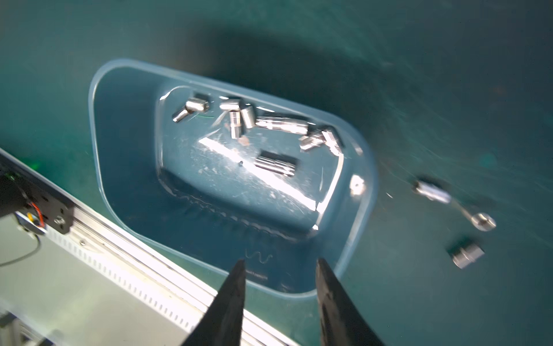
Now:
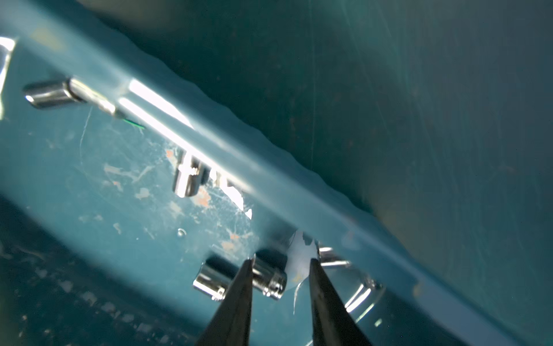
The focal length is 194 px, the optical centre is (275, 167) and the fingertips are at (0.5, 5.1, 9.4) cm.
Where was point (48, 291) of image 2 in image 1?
[197, 208]
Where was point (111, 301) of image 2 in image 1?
[221, 209]
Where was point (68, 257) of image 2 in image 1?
[198, 193]
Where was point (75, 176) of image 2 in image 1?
[193, 150]
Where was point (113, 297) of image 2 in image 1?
[221, 207]
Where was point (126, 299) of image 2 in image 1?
[226, 207]
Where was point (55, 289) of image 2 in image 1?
[199, 208]
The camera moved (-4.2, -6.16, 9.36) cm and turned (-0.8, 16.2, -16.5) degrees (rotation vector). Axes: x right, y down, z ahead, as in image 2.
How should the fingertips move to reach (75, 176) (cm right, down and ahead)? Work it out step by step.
In image 1: (193, 150)
Lens distortion: small
Corrected for the turn = (193, 150) rotated by (0.8, -16.2, 16.5) degrees = (129, 108)
Parallax in y = 108 - 176 = -68 px
Pixels from centre = 108 - 167 = -59 px
Depth = (focal length * move down - pixels from centre * move ahead) / parallax = (194 * (-6.16) - (-59) * 9.36) / (-68) = (-1195.04 - (-552.24)) / (-68) = -642.8 / (-68) = 9.5 cm
Right of the camera = (x - centre x) * depth / focal length = (75 - 275) * 9.5 / 194 = -9.8 cm
Down from the camera = (y - centre y) * depth / focal length = (176 - 167) * 9.5 / 194 = 0.4 cm
Offset = (right, down, depth) - fingertips = (-9.8, 0.4, 9.5) - (0.5, 5.1, 9.4) = (-10.3, -4.7, 0.1) cm
Would closing now pinch that exact spot? no
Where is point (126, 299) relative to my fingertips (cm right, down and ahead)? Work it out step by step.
In image 1: (226, 207)
Lens distortion: small
Corrected for the turn = (226, 207) rotated by (0.8, -16.2, 16.5) degrees = (151, 183)
Parallax in y = 183 - 299 = -116 px
Pixels from centre = 183 - 167 = 16 px
Depth = (focal length * move down - pixels from centre * move ahead) / parallax = (194 * (-6.16) - 16 * 9.36) / (-116) = (-1195.04 - 149.76) / (-116) = -1344.8 / (-116) = 11.6 cm
Right of the camera: about -8.9 cm
Down from the camera: about 7.4 cm
Offset = (right, down, depth) - fingertips = (-8.9, 7.4, 11.6) - (0.5, 5.1, 9.4) = (-9.4, 2.3, 2.2) cm
Would closing now pinch that exact spot? no
